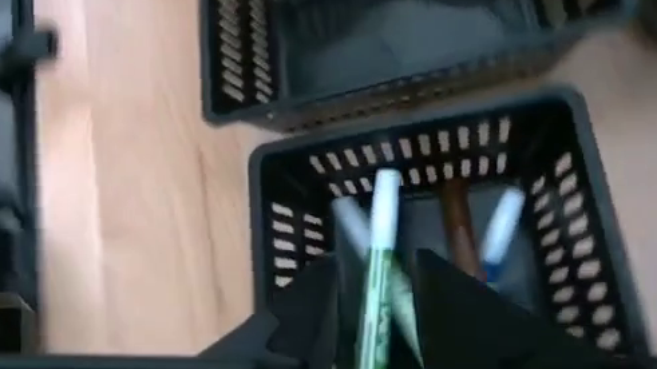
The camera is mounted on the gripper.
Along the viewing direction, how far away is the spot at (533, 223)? ~171 millimeters
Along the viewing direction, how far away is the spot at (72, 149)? ~259 millimeters
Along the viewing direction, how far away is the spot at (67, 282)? ~236 millimeters
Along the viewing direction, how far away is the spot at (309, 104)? ~173 millimeters
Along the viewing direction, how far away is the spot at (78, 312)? ~229 millimeters
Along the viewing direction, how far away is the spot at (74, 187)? ~252 millimeters
